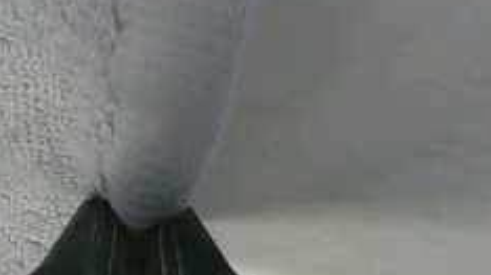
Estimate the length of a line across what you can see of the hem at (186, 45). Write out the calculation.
Physical span ~ 1.7 cm
Endpoints: (119, 35), (240, 54)
Span in the image = sqrt((240 - 119)**2 + (54 - 35)**2) = 122 px
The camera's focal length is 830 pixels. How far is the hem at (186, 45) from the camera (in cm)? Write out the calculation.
Distance from the camera = focal length * physical span / span in the image = 830 * 1.7 / 122 = 11.6 cm
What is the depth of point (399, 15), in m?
0.107
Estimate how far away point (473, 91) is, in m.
0.114
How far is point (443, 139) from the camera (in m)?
0.123
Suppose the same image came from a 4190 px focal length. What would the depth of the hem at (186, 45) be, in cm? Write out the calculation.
Distance from the camera = focal length * physical span / span in the image = 4190 * 1.7 / 122 = 58.4 cm
